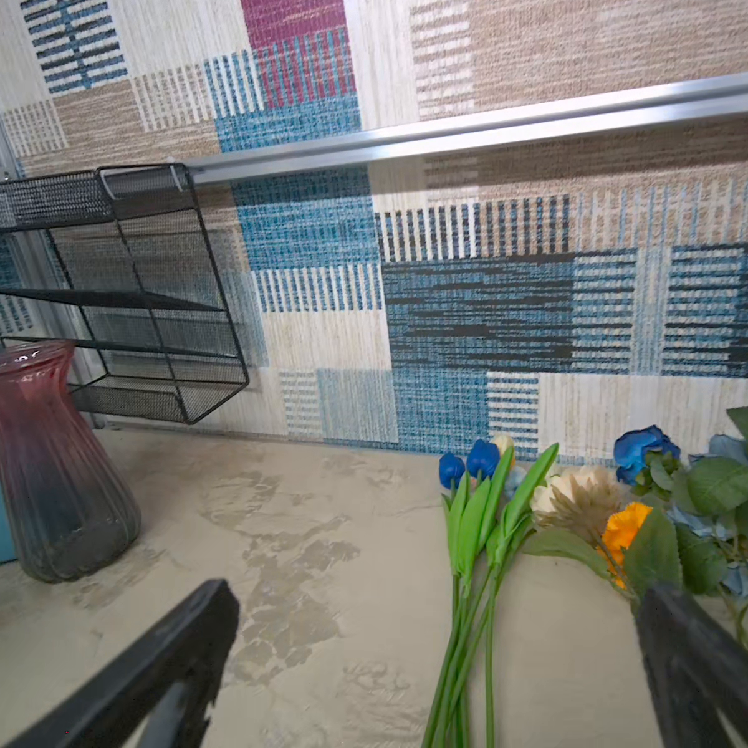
**As the wrist camera sees it, which direction, right or left, takes the gripper away from contact with the small orange flower at [622, 527]?**
Left.

**Would shoving the small orange flower at [622, 527] leftward bring it closer to the middle of the picture?**
Yes.

**Suppose a haze effect is added that grows stronger toward the bottom of the picture; which of the small orange flower at [622, 527] or the tulip stems at [465, 662] looks hazier?**
The tulip stems.

